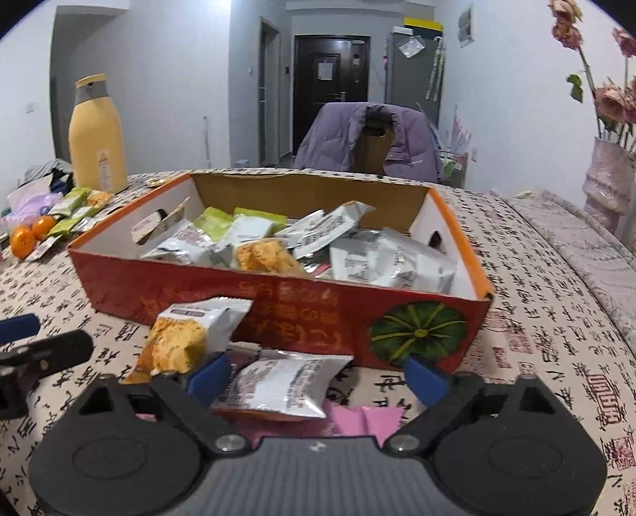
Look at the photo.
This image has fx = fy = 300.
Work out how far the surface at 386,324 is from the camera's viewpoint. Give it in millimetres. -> Approximately 167 millimetres.
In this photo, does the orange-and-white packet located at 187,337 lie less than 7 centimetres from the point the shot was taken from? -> no
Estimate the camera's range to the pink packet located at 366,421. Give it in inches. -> Around 5.6 inches.
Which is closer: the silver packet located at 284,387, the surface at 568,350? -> The closer one is the silver packet located at 284,387.
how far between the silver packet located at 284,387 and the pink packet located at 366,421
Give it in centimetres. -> Somewhere around 4.8 centimetres.
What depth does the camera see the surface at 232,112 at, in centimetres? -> It's 238.9 centimetres away.
